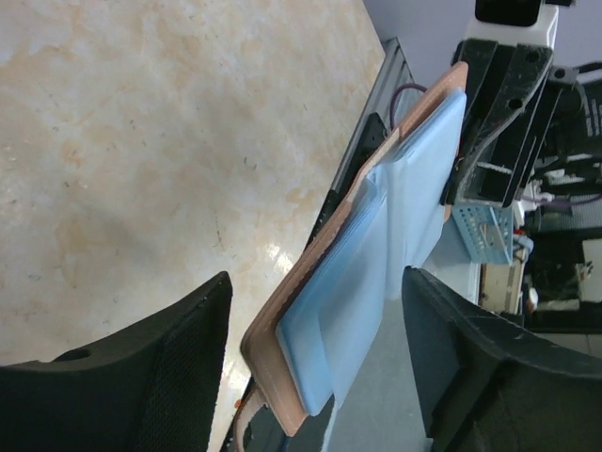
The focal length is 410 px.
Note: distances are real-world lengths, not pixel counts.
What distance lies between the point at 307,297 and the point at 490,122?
174mm

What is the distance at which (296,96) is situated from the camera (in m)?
0.437

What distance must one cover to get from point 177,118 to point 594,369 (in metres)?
0.297

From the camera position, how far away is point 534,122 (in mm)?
258

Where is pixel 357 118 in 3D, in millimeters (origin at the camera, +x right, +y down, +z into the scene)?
(78, -146, 549)

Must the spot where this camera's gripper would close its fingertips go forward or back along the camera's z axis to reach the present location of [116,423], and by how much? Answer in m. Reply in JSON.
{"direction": "back", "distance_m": 0.085}

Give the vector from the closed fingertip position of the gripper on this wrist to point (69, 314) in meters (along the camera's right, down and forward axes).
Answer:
(-0.136, 0.029, 0.081)

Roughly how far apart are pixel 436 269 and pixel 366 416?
0.340 m

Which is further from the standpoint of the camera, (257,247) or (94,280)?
(257,247)

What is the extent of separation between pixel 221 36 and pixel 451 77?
244 millimetres

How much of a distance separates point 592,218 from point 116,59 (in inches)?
190.09

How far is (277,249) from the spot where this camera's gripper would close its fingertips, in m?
0.234

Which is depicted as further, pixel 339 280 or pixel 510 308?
pixel 510 308

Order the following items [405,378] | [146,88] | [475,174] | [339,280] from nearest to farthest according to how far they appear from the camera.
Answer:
[339,280] < [475,174] < [146,88] < [405,378]

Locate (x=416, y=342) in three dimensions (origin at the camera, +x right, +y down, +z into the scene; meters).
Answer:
(0.038, 0.038, 0.130)

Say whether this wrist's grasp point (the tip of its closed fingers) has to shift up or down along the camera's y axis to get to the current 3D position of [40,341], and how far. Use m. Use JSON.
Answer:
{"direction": "down", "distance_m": 0.041}

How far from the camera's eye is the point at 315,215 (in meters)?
0.442

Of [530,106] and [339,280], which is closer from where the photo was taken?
[339,280]

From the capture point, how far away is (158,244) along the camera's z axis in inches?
11.05

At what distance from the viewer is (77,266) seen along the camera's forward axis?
23.6cm

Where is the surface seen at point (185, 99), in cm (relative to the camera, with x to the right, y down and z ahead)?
(-8.7, -9.6, 31.3)

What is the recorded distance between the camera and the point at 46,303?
22.2cm

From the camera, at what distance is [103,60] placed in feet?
0.865

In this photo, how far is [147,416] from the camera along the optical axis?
0.246ft

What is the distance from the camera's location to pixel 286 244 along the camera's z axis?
0.394m

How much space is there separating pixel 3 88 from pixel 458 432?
25.8cm

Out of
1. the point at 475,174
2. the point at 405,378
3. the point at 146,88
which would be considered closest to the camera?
the point at 475,174
